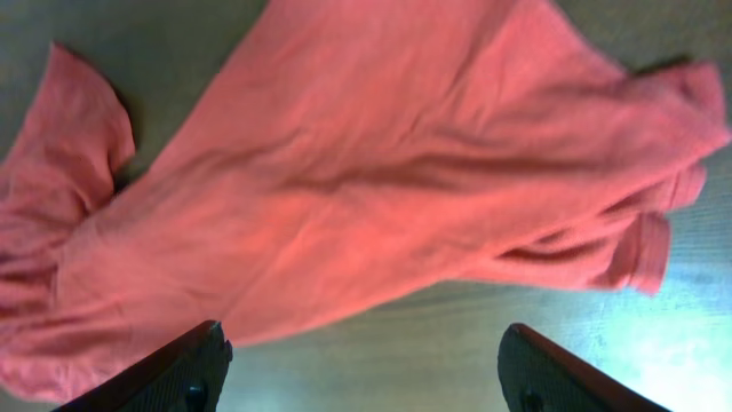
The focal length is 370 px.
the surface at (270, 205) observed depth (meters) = 0.29
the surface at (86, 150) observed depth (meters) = 0.33
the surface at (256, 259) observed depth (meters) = 0.30
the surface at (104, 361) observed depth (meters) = 0.37
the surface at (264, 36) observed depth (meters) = 0.27
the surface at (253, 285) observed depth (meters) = 0.31
